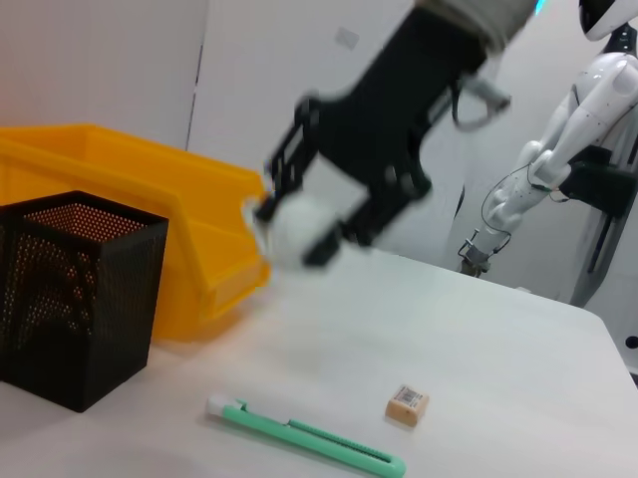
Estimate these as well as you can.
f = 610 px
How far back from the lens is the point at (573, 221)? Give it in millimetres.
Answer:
2514
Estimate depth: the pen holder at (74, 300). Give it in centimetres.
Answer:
34.1
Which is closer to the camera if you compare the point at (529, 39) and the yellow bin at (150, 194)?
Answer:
yellow bin at (150, 194)
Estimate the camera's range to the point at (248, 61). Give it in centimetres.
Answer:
85.3
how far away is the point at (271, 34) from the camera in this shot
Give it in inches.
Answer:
33.0
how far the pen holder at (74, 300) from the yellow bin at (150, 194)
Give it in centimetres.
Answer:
10.5
